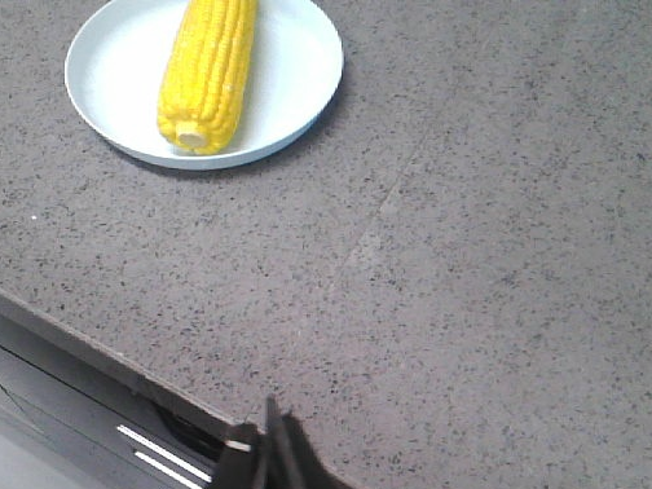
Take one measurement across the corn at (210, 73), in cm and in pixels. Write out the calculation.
Real size ≈ 4.8 cm
Edges: (168, 66), (245, 80)
Size in the image = √((245 − 168)² + (80 − 66)²) = 78 px
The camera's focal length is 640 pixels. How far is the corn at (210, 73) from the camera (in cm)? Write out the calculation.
Distance = focal length × real size / size in the image = 640 × 4.8 / 78 = 39.4 cm
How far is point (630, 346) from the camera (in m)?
0.33
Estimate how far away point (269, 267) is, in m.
0.36
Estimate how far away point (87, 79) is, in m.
0.43
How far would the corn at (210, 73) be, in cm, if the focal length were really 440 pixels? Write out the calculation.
Distance = focal length × real size / size in the image = 440 × 4.8 / 78 = 27.1 cm
